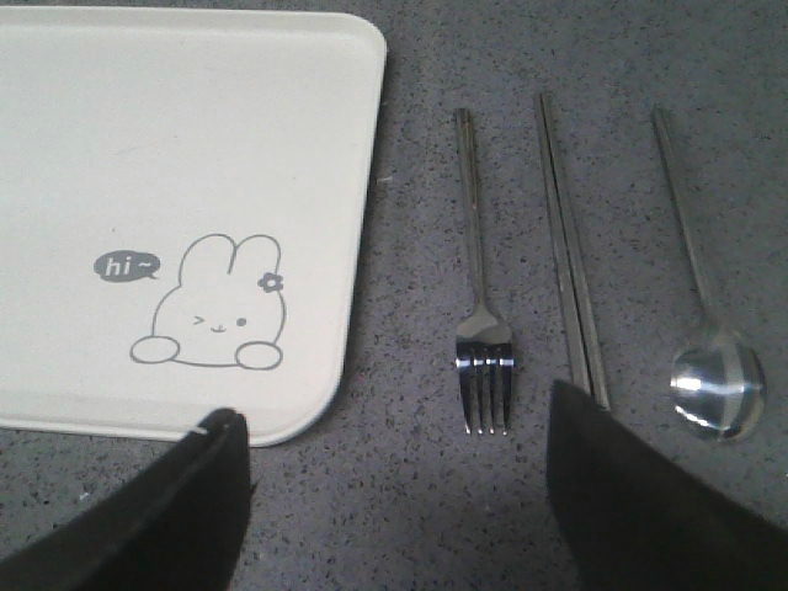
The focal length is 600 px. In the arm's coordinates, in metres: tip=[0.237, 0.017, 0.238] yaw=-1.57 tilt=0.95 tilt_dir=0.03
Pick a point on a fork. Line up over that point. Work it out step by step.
Fork: at (485, 360)
Where the gripper would land: (422, 564)
Offset right in the image ≈ 0.030 m
Offset up in the image ≈ 0.079 m
Image right, in the arm's axes = (cos(yaw), sin(yaw)) = (cos(-1.57), sin(-1.57)) = (0.001, -1.000)
Image up, in the arm's axes = (-sin(yaw), cos(yaw)) = (1.000, 0.001)
Move = offset right × image right + offset up × image up = 0.030 × (0.001, -1.000) + 0.079 × (1.000, 0.001) = (0.079, -0.030) m
Target = tip + move = (0.237, 0.017) + (0.079, -0.030) = (0.316, -0.013) m
Length of the move = √(0.079² + (-0.030)²) = 0.085 m
Lined up to begin with (within 0.02 m)? 0.085 ≥ 0.02, so no
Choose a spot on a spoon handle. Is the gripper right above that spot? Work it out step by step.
Spoon handle: at (674, 171)
Where the gripper would land: (422, 564)
Offset right in the image ≈ 0.135 m
Offset up in the image ≈ 0.179 m
Image right, in the arm's axes = (cos(yaw), sin(yaw)) = (cos(-1.57), sin(-1.57)) = (0.001, -1.000)
Image up, in the arm's axes = (-sin(yaw), cos(yaw)) = (1.000, 0.001)
Move = offset right × image right + offset up × image up = 0.135 × (0.001, -1.000) + 0.179 × (1.000, 0.001) = (0.179, -0.135) m
Target = tip + move = (0.237, 0.017) + (0.179, -0.135) = (0.416, -0.118) m
Length of the move = √(0.179² + (-0.135)²) = 0.224 m
Lined up (within 0.02 m)? 0.224 ≥ 0.02, so no
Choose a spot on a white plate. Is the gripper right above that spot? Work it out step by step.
White plate: at (187, 148)
Where the gripper would land: (422, 564)
Offset right in the image ≈ -0.120 m
Offset up in the image ≈ 0.209 m
Image right, in the arm's axes = (cos(yaw), sin(yaw)) = (cos(-1.57), sin(-1.57)) = (0.001, -1.000)
Image up, in the arm's axes = (-sin(yaw), cos(yaw)) = (1.000, 0.001)
Move = offset right × image right + offset up × image up = -0.120 × (0.001, -1.000) + 0.209 × (1.000, 0.001) = (0.209, 0.120) m
Target = tip + move = (0.237, 0.017) + (0.209, 0.120) = (0.446, 0.137) m
Length of the move = √(0.209² + 0.120²) = 0.241 m
Lined up (within 0.02 m)? 0.241 ≥ 0.02, so no
